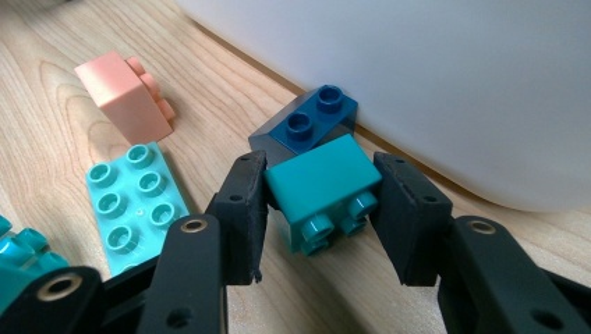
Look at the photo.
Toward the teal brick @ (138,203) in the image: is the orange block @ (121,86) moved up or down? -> down
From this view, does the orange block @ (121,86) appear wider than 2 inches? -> No
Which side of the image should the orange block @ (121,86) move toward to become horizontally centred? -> right
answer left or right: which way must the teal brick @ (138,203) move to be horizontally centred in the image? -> right
